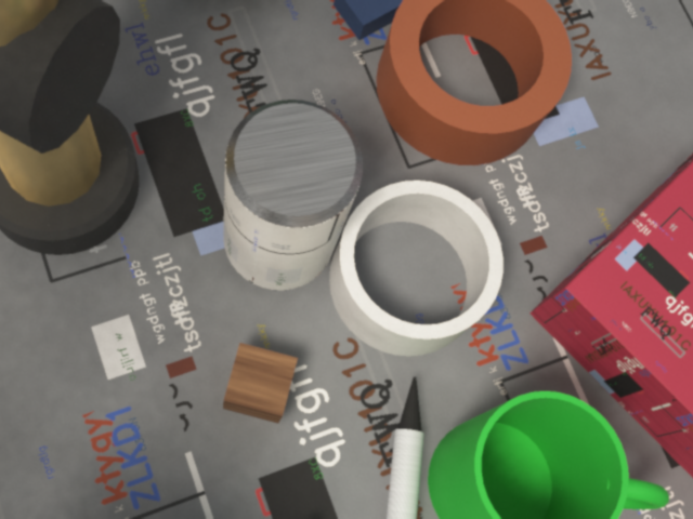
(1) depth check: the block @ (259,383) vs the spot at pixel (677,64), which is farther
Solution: The spot at pixel (677,64)
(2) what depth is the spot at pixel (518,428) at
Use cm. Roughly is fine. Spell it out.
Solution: Fifty-three centimetres
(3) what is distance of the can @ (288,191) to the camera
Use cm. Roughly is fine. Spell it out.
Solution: Forty-three centimetres
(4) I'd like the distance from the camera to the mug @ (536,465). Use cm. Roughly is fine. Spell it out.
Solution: Fifty-three centimetres
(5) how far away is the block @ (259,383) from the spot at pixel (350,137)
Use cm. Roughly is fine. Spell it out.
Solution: Fourteen centimetres
